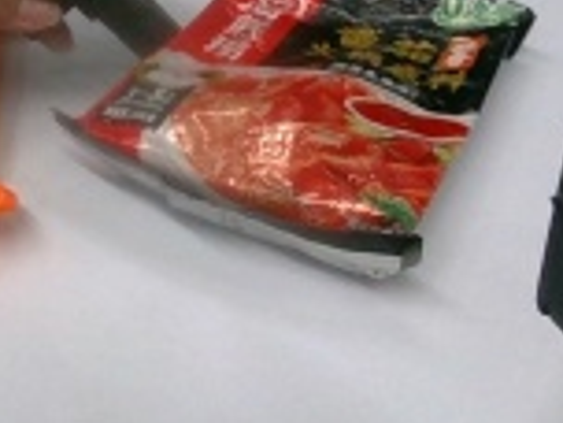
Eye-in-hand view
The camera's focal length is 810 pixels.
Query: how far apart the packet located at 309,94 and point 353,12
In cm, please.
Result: 9.2
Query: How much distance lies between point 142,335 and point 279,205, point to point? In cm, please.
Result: 6.8
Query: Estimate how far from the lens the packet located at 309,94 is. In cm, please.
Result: 33.7
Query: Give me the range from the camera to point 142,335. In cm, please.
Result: 28.8
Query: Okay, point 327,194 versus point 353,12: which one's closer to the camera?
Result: point 327,194
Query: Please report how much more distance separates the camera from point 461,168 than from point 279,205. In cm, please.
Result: 6.5
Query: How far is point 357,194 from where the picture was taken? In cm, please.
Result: 30.0
